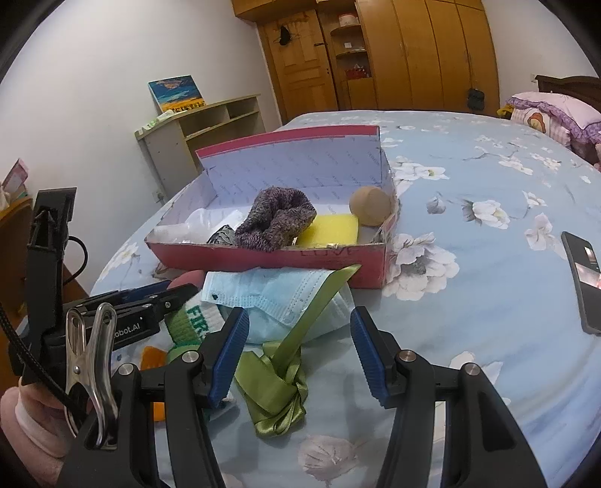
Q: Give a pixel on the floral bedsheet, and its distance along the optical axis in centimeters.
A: (470, 300), 14.9 centimetres
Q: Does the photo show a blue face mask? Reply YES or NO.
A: YES.
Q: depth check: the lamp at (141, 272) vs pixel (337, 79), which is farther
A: Lamp not visible.
